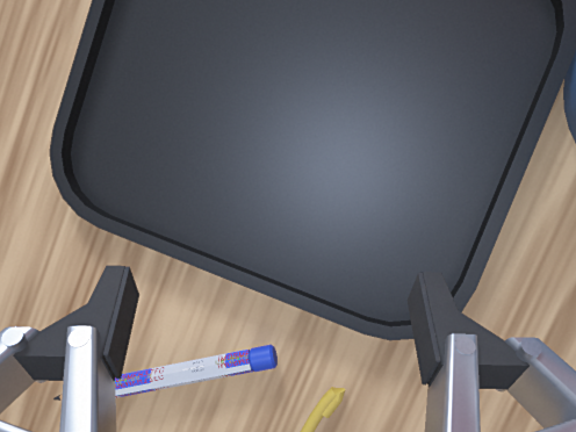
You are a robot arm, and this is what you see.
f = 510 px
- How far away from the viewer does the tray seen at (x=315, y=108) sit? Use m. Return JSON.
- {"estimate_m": 0.205}
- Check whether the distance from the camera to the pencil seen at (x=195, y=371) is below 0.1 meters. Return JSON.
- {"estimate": false}
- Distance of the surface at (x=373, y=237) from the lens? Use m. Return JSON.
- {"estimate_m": 0.206}
